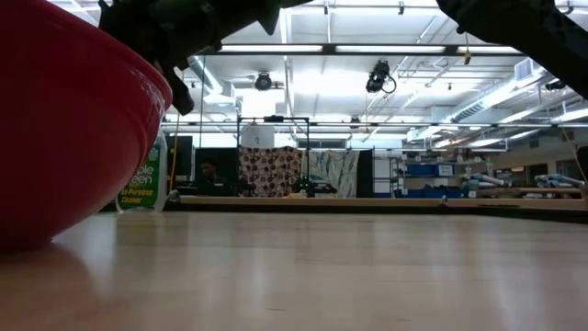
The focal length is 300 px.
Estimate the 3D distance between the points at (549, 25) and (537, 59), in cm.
4.4
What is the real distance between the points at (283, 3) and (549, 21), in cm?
30.5
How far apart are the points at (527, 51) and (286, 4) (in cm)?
30.4
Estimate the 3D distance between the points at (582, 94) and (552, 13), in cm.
11.3
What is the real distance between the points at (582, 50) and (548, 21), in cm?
5.2
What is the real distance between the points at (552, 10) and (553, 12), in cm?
0.3
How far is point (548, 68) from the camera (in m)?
0.372
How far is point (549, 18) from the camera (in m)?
0.339
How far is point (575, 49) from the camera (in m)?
0.339
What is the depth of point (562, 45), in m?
0.340
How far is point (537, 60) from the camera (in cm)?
37.2
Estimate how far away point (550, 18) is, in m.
0.340
